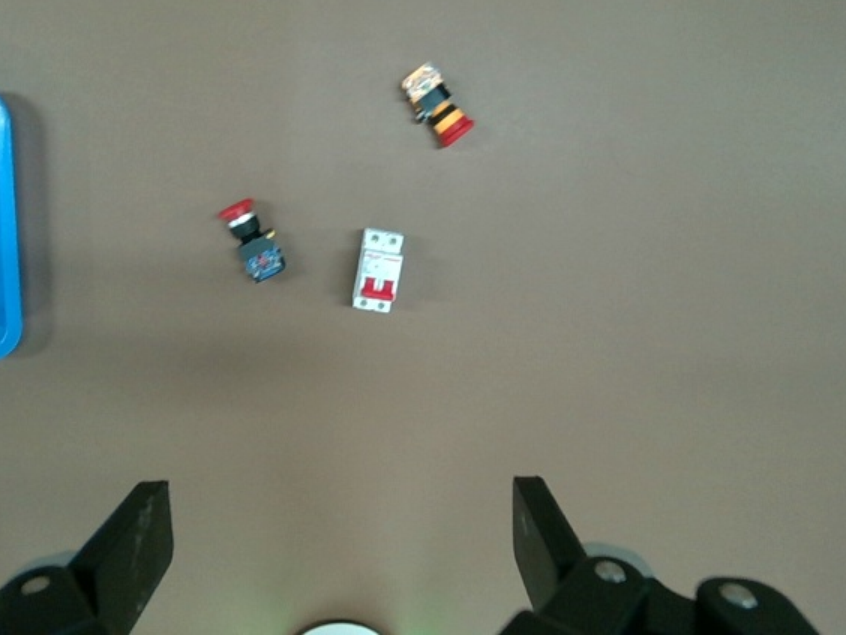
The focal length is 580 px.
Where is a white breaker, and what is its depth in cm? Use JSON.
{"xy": [381, 252], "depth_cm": 54.4}
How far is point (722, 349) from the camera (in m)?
0.650
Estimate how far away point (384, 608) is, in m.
0.679
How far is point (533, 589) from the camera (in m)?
0.130
